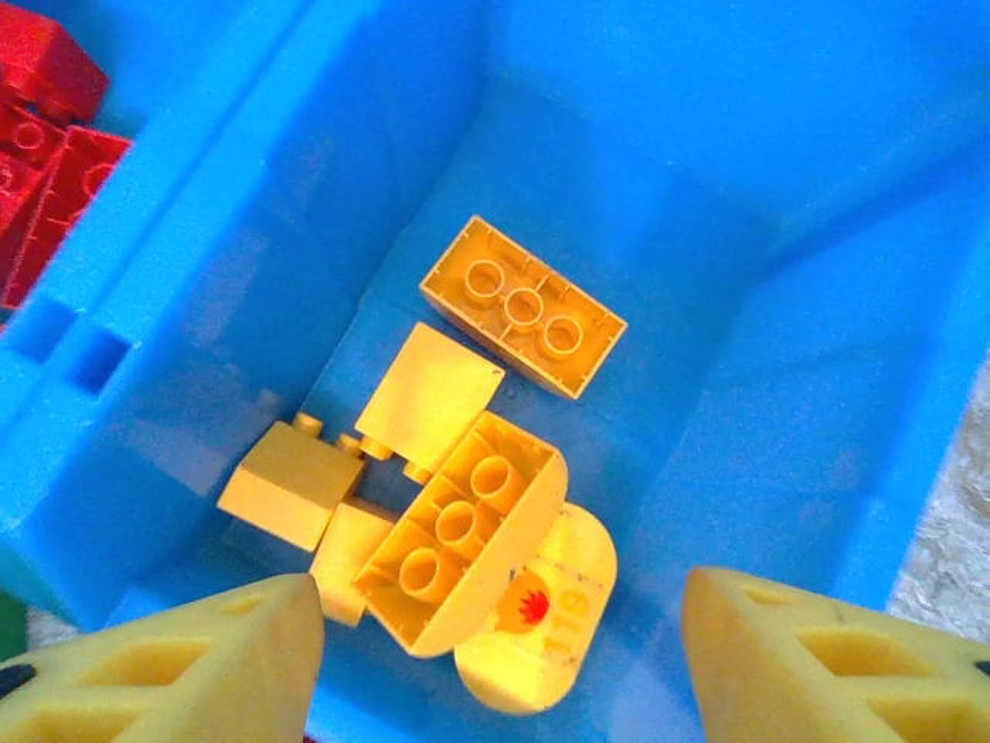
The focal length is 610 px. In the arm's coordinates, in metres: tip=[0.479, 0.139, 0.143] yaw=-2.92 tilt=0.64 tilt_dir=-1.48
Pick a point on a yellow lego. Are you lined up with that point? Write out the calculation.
Yellow lego: at (489, 287)
Going straight down, the gripper lands at: (478, 556)
Error right in the image ≈ 0.007 m
Error up in the image ≈ 0.086 m
Image right, in the arm's axes = (cos(yaw), sin(yaw)) = (cos(-2.92), sin(-2.92)) = (-0.976, -0.220)
Image up, in the arm's axes = (-sin(yaw), cos(yaw)) = (0.220, -0.976)
Move = error right × image right + error up × image up = 0.007 × (-0.976, -0.220) + 0.086 × (0.220, -0.976) = (0.012, -0.085) m
New position = tip + move = (0.479, 0.139) + (0.012, -0.085) = (0.491, 0.054) m
Distance to move = √(0.012² + (-0.085)²) = 0.086 m
Lined up (within 0.02 m)? 0.086 ≥ 0.02, so no
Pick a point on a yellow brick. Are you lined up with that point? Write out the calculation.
Yellow brick: at (286, 488)
Going straight down, the gripper lands at: (478, 556)
Error right in the image ≈ -0.054 m
Error up in the image ≈ 0.018 m
Image right, in the arm's axes = (cos(yaw), sin(yaw)) = (cos(-2.92), sin(-2.92)) = (-0.976, -0.220)
Image up, in the arm's axes = (-sin(yaw), cos(yaw)) = (0.220, -0.976)
Move = error right × image right + error up × image up = -0.054 × (-0.976, -0.220) + 0.018 × (0.220, -0.976) = (0.057, -0.006) m
New position = tip + move = (0.479, 0.139) + (0.057, -0.006) = (0.536, 0.133) m
Distance to move = √(0.057² + (-0.006)²) = 0.057 m
Lined up (within 0.02 m)? 0.057 ≥ 0.02, so no
